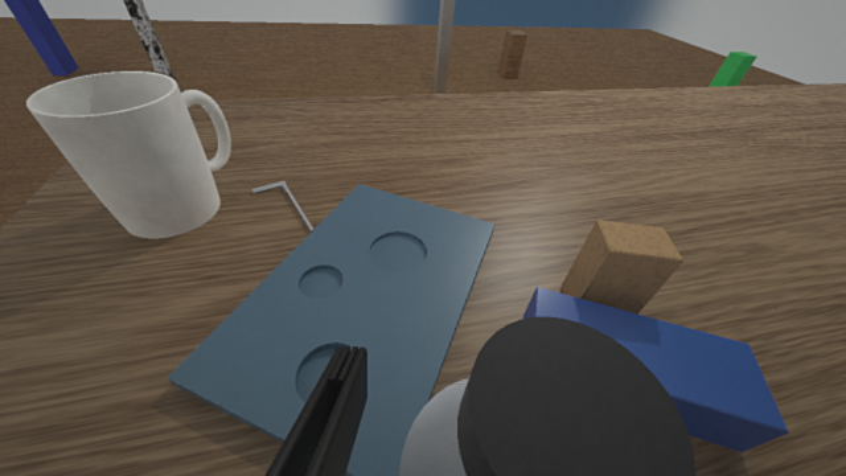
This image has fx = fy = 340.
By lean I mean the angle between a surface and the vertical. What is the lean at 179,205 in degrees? 4
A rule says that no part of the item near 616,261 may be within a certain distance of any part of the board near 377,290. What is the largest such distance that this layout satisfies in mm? 60
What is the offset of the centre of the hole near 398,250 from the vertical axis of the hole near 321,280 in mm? 59
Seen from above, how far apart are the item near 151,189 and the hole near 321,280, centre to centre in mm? 162
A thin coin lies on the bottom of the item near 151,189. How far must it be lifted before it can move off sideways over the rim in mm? 93
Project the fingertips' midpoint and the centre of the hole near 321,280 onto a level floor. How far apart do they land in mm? 94
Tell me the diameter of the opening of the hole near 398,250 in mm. 43
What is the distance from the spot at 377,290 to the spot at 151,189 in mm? 171
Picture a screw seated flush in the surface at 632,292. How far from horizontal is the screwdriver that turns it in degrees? 0
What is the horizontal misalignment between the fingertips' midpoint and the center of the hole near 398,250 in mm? 117
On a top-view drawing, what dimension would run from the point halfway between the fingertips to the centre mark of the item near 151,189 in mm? 243
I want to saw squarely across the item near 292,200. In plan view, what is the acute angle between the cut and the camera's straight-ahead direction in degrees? 56
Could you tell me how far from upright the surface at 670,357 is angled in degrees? 90
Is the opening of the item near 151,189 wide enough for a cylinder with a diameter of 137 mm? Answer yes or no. No
